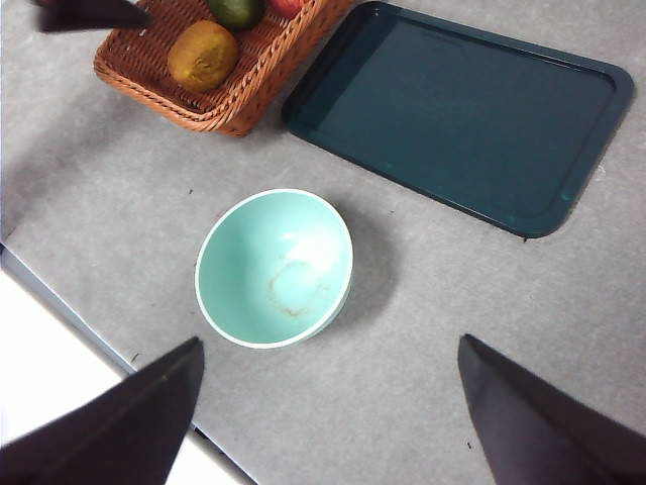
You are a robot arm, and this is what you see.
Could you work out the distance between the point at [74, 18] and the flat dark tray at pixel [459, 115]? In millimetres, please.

313

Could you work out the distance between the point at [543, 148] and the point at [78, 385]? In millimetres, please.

433

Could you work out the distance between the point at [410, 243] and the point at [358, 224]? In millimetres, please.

47

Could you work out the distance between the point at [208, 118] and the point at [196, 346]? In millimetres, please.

310

